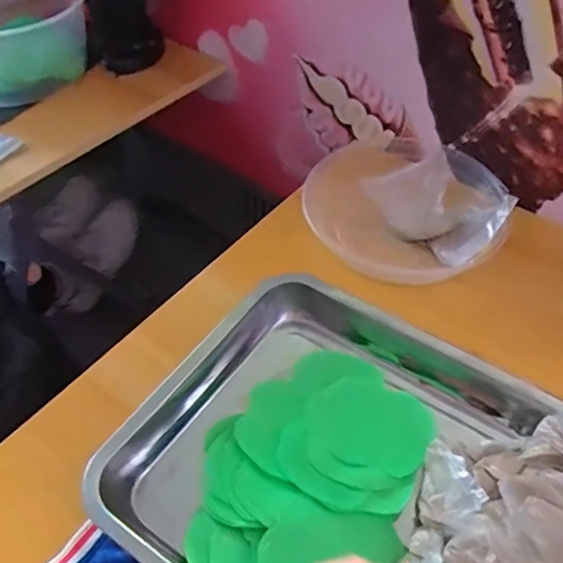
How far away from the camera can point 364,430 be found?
1.475ft

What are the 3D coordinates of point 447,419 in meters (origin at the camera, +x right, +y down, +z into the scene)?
(0.132, 0.110, 0.458)

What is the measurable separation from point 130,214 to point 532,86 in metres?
0.794

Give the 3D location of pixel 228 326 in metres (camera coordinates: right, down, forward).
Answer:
(-0.046, 0.038, 0.490)

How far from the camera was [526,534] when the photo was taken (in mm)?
365

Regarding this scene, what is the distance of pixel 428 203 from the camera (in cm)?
59.4

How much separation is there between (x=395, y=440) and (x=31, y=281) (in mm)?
707

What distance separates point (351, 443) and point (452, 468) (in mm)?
76

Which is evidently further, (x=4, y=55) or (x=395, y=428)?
(x=4, y=55)

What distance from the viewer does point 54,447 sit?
1.628ft

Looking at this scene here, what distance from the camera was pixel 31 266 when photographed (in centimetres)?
91.2

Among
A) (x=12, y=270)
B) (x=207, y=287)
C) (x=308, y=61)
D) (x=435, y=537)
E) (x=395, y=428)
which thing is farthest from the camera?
(x=12, y=270)

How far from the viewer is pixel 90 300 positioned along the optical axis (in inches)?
46.40

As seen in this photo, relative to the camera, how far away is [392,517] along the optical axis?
16.00 inches

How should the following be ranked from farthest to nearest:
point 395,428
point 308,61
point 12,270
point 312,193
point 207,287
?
point 12,270 > point 308,61 > point 312,193 > point 207,287 > point 395,428

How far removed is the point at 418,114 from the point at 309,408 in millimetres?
400

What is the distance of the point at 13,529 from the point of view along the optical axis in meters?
0.482

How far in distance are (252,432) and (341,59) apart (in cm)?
51.3

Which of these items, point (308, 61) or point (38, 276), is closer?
point (308, 61)

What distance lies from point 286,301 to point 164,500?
0.636 feet

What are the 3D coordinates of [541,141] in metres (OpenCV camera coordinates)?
(0.274, -0.148, 0.608)

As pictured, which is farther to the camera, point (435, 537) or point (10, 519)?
point (10, 519)

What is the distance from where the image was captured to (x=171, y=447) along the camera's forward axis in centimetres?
44.8
